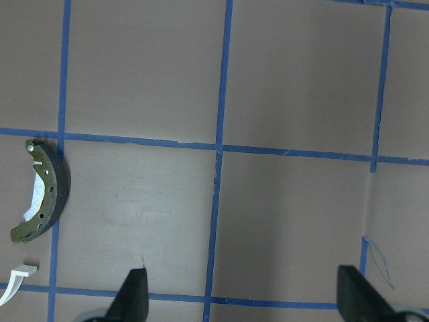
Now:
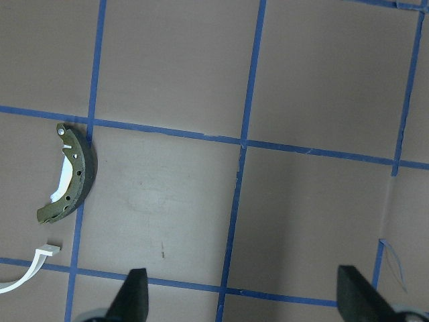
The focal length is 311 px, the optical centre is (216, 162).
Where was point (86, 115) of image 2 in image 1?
[56, 130]
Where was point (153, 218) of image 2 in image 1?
[131, 231]
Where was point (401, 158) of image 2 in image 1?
[379, 154]
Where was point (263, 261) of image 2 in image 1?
[247, 268]
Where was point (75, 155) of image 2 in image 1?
[46, 172]
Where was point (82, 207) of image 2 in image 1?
[57, 224]
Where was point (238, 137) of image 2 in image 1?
[213, 142]
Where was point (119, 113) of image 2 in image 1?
[90, 126]
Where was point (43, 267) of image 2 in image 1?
[20, 289]
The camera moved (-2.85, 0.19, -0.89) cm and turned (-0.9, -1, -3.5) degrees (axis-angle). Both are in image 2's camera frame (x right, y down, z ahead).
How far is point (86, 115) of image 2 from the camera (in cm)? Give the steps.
In image 1: (56, 130)
Lens distortion: small
Without the rotation = (56, 130) rotated by (0.9, 1, 3.5) degrees = (65, 116)
Shift in x = 65 − 86 = -21 px
Pixels from centre = 65 − 216 = -151 px
Depth = (focal length × move right − pixels from centre × move ahead) ÷ shift = (311 × (-2.85) − (-151) × (-0.89)) ÷ (-21) = (-886.35 − 134.39) ÷ (-21) = -1020.74 ÷ (-21) = 48.6 cm
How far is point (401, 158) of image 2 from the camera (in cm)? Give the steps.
In image 1: (379, 154)
Lens distortion: small
Without the rotation = (379, 154) rotated by (0.9, 1, 3.5) degrees = (386, 159)
Shift in x = 386 − 401 = -15 px
Pixels from centre = 386 − 216 = 170 px
Depth = (focal length × move right − pixels from centre × move ahead) ÷ shift = (311 × (-2.85) − 170 × (-0.89)) ÷ (-15) = (-886.35 − (-151.3)) ÷ (-15) = -735.05 ÷ (-15) = 49.0 cm
